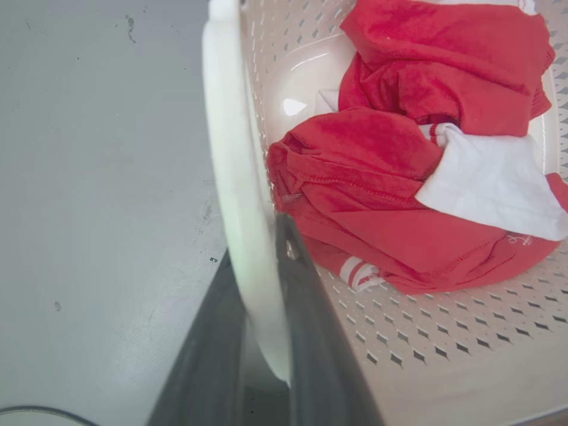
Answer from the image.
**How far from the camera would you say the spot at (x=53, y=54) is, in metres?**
0.385m

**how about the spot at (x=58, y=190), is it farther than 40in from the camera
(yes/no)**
no

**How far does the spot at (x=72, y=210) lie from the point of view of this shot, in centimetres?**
39.2cm

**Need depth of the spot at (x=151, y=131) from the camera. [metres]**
0.397m

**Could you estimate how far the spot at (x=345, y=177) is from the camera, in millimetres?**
215mm

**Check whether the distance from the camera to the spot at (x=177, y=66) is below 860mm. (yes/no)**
yes

